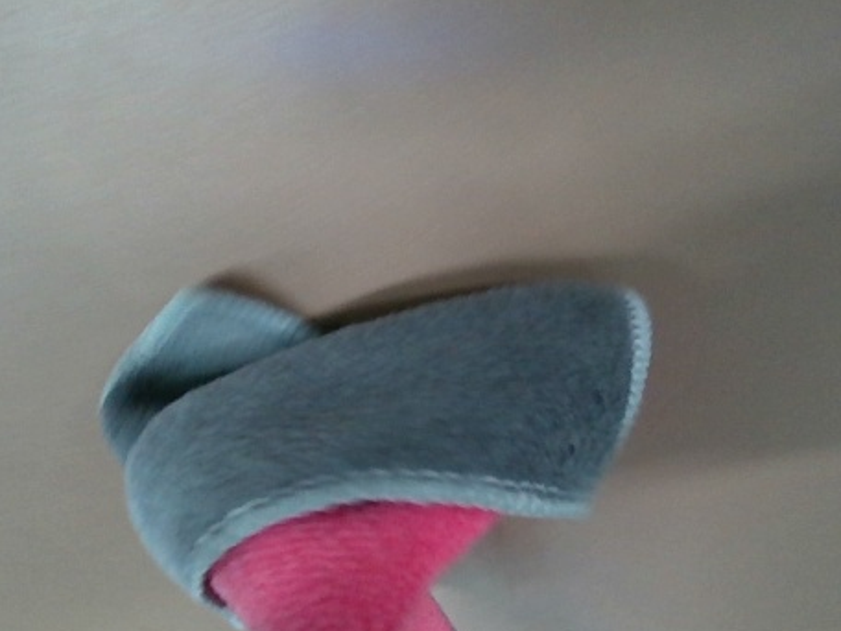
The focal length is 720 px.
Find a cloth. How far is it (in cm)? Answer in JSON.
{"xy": [380, 469], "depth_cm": 15.1}
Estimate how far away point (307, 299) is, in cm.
17.7
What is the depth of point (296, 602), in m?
0.136
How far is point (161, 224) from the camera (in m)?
0.170
